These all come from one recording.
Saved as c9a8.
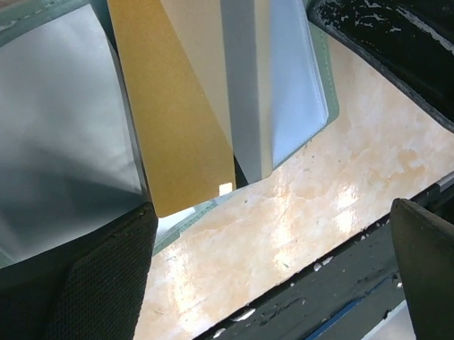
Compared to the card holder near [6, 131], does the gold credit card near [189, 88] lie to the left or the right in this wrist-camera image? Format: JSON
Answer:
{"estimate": "right"}
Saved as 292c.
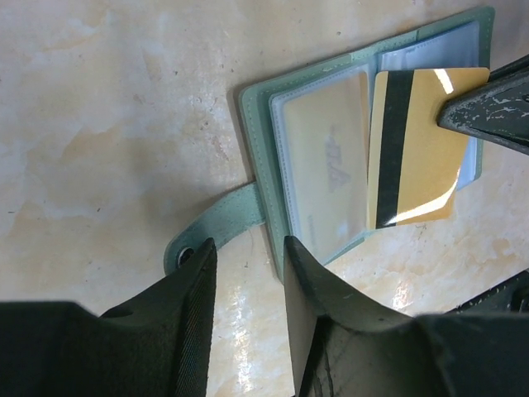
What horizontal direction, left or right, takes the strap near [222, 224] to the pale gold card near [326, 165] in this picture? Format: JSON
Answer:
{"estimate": "right"}
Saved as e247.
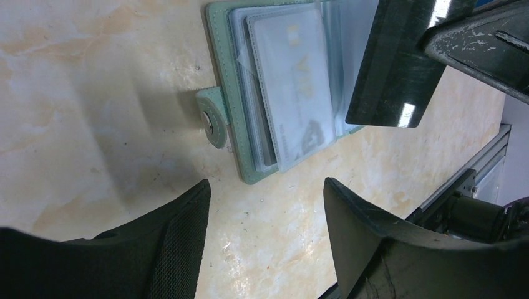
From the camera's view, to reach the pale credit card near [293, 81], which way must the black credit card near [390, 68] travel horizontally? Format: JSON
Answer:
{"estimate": "left"}
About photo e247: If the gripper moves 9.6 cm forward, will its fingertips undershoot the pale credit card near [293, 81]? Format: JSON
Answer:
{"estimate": false}
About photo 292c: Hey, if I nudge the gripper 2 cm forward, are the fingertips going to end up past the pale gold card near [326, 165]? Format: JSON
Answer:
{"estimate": false}
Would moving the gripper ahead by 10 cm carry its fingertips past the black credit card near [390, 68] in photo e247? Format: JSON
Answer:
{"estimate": true}
